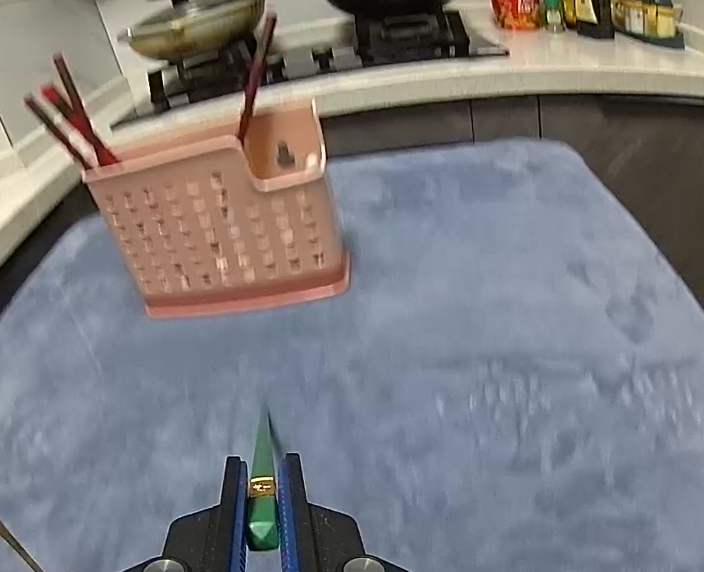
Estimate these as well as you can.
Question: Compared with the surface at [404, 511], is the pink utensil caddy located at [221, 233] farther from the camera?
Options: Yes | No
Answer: Yes

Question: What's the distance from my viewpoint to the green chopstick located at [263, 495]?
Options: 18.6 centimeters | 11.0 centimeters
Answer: 11.0 centimeters

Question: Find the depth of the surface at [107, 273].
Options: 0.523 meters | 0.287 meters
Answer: 0.523 meters

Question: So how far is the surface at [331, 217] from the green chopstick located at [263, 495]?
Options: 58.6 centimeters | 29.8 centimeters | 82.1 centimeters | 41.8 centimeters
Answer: 29.8 centimeters

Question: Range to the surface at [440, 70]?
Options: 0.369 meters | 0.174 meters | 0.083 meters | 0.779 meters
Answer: 0.779 meters

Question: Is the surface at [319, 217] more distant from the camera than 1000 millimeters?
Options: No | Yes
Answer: No

